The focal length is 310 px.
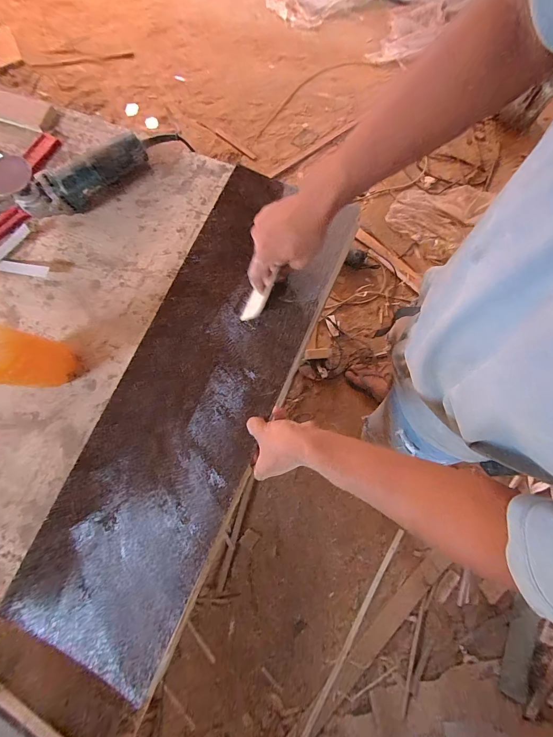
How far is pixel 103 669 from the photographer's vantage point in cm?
46.0

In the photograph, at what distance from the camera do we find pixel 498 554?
26.4cm

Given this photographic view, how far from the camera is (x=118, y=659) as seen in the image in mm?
455

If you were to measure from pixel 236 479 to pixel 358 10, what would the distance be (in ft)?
9.069

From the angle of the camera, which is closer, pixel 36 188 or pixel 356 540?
pixel 36 188

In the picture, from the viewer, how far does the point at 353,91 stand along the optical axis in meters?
1.569

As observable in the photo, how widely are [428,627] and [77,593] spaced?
1306 millimetres

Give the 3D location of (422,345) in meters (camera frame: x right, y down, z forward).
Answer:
(0.185, -0.029, 0.375)

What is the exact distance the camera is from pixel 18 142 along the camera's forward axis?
27.45 inches

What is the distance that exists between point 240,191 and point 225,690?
1739mm

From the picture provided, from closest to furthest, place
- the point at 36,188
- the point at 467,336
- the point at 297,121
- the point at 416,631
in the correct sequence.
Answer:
the point at 467,336
the point at 36,188
the point at 416,631
the point at 297,121

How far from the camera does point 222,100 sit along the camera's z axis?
1.613m

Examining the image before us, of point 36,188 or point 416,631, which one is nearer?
point 36,188

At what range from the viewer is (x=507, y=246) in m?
0.228

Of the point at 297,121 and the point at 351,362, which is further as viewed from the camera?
the point at 297,121

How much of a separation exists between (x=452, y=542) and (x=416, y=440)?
0.288 meters

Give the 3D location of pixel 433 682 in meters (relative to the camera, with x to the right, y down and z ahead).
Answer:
(0.560, 1.101, 1.116)

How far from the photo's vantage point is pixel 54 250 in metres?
0.636

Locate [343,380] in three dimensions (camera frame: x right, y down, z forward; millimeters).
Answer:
(294, 45, 1309)

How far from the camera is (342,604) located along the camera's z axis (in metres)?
1.219

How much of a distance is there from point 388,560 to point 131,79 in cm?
279.1

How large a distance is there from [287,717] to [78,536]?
1288mm

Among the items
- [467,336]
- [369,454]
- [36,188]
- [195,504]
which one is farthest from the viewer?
[36,188]
